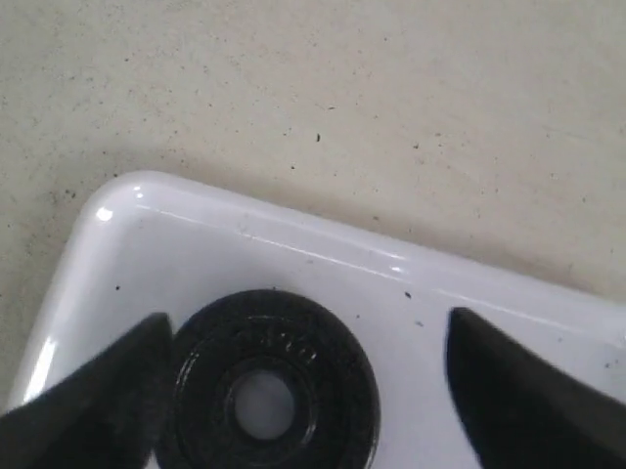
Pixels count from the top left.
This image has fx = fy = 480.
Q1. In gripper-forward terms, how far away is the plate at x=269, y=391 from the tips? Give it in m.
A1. around 0.064 meters

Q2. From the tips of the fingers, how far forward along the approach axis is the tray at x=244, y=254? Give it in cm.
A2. around 9.8 centimeters

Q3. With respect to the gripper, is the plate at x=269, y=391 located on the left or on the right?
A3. left

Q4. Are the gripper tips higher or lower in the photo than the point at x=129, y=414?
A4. higher

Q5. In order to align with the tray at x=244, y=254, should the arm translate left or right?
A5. left

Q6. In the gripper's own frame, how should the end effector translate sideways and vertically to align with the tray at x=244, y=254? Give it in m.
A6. 0.031 meters left and 0.020 meters down

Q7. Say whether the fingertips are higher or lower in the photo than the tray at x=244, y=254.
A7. lower

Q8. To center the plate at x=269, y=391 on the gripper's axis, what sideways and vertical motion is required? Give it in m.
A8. 0.018 meters left and 0.067 meters down

